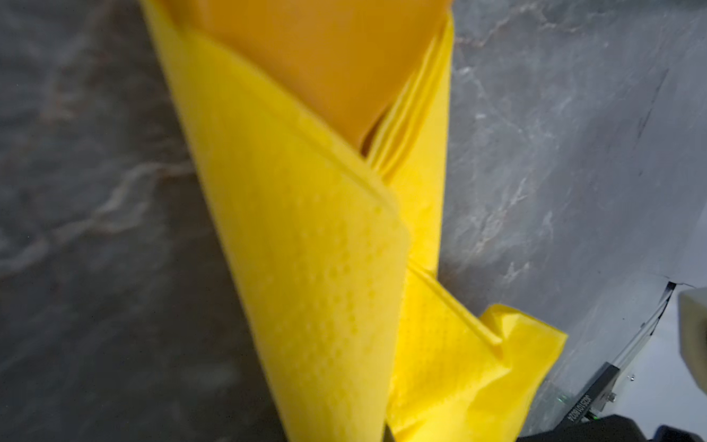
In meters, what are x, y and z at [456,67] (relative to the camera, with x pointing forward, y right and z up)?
(0.082, 0.023, 0.032)

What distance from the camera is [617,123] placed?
158 millimetres

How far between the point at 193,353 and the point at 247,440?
0.093 ft

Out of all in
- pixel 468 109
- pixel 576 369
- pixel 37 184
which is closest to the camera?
pixel 37 184

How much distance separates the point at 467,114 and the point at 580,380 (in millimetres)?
313

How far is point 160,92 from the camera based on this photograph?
4.8 cm

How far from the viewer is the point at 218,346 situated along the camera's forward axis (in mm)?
65

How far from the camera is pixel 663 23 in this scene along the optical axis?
0.15 m

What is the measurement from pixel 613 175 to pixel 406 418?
154 mm

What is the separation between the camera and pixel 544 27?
0.10 metres

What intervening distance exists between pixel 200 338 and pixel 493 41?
0.288 feet

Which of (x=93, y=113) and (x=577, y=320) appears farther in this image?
(x=577, y=320)

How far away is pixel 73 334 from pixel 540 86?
0.400 ft

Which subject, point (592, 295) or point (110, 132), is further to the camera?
point (592, 295)

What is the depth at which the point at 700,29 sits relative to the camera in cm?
18.5

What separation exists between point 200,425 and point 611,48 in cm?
16.1

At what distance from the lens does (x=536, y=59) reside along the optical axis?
0.10 meters

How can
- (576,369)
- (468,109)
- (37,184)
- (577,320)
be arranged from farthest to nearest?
(576,369) → (577,320) → (468,109) → (37,184)

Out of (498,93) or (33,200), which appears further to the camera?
(498,93)

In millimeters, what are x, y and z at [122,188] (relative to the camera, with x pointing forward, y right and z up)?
(48, -31, 4)

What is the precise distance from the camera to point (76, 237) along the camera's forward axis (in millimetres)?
46

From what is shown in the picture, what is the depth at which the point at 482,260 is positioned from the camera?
0.12 meters

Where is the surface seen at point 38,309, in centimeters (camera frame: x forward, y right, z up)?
(4.5, -4.2, -1.1)
